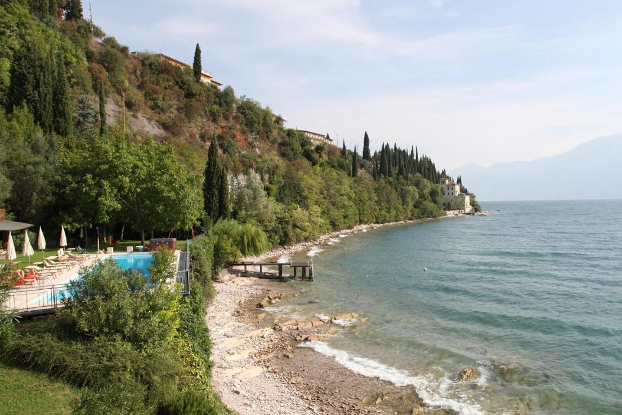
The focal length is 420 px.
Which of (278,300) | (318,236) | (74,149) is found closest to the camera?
(278,300)

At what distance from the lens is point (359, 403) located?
1471 centimetres

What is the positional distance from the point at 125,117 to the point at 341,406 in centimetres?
5267

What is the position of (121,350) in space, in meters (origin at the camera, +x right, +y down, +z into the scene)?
(-5.17, 3.90, 11.48)

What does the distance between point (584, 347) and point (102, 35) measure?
73264mm

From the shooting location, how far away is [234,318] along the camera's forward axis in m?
24.0

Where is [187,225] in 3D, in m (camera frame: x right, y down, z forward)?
(-9.25, 1.35, 31.69)

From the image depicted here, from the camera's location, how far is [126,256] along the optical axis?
2545cm

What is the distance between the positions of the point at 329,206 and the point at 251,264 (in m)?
39.9

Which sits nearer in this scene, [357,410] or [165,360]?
[165,360]

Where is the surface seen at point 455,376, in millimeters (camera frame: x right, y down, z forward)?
(5878, 6905, 16843)

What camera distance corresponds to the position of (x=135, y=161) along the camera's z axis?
30.0 metres

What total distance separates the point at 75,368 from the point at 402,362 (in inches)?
504

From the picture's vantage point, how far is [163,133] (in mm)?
62006

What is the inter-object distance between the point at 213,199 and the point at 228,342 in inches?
898

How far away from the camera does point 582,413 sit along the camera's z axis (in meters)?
14.2

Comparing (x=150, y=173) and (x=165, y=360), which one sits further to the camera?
(x=150, y=173)

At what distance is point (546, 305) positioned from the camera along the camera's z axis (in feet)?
88.7

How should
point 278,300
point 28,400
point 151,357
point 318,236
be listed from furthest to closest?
point 318,236, point 278,300, point 151,357, point 28,400

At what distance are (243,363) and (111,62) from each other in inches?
2205

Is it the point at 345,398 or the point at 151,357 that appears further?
the point at 345,398

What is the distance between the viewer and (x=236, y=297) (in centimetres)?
2837

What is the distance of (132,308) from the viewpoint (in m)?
12.4
